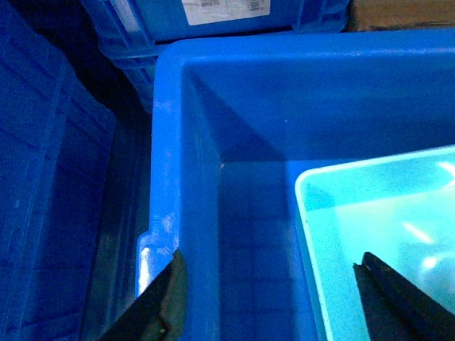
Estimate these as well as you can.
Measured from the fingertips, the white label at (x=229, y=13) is 0.32 meters away.
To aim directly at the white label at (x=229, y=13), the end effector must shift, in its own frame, up.
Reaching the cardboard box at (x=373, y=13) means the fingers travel 0.15 meters to the right, 0.06 meters up and 0.36 meters forward.
